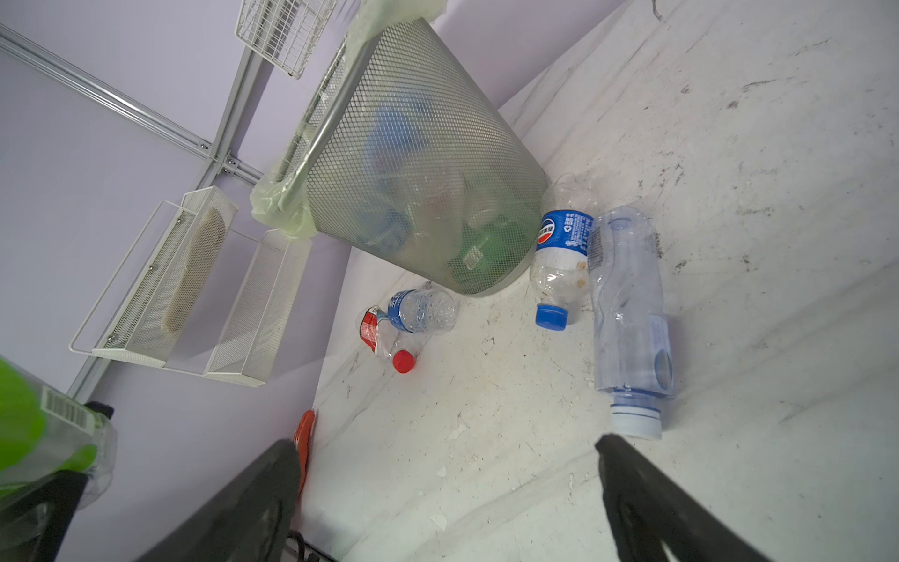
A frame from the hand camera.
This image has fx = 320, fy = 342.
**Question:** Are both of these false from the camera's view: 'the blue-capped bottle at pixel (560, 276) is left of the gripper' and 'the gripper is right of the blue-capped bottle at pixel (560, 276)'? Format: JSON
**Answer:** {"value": "yes"}

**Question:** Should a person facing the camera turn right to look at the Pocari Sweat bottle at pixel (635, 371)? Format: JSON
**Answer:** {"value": "no"}

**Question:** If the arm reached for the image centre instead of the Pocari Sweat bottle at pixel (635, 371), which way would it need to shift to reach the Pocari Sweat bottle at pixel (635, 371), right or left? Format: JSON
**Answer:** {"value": "right"}

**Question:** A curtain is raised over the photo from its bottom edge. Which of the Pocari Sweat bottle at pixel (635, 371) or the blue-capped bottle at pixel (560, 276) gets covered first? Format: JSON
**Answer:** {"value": "the Pocari Sweat bottle"}

